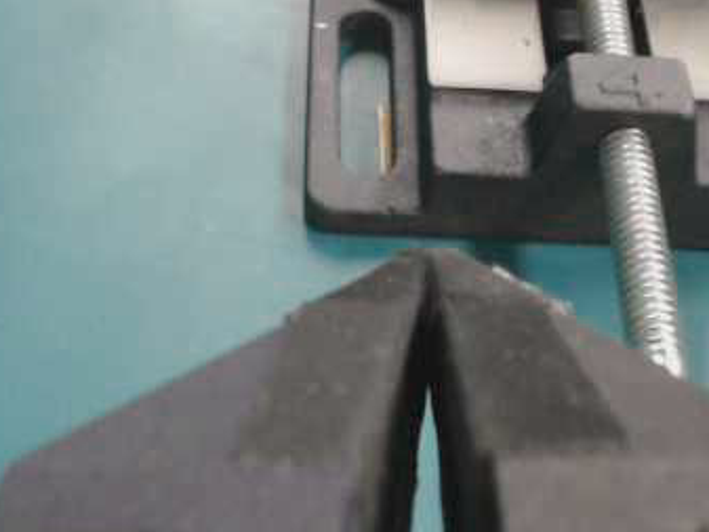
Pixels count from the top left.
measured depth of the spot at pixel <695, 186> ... 14.1 inches.
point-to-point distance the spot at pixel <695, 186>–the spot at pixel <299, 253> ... 4.3 inches.
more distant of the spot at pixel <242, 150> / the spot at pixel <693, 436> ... The spot at pixel <242, 150>.
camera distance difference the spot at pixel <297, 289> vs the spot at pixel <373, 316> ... 9.4 inches.
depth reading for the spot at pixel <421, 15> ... 15.8 inches.
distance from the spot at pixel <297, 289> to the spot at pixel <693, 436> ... 10.8 inches.
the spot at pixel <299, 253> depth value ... 14.5 inches.
